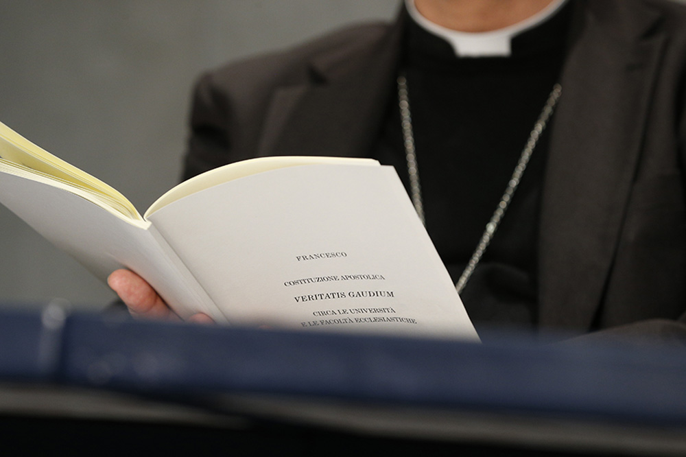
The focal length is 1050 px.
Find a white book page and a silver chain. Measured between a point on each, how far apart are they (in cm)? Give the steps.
White book page: at (315, 252), depth: about 50.6 cm
Silver chain: at (509, 188), depth: about 82.8 cm
Difference in the image plane: about 15.0 cm
Depth difference = 82.8 - 50.6 = 32.2 cm
Total distance = sqrt(difference in the image plane^2 + depth difference^2) = sqrt(15.0^2 + 32.2^2) = 35.5 cm
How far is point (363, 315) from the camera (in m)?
0.518
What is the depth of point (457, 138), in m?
0.861
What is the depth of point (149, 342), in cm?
36.9
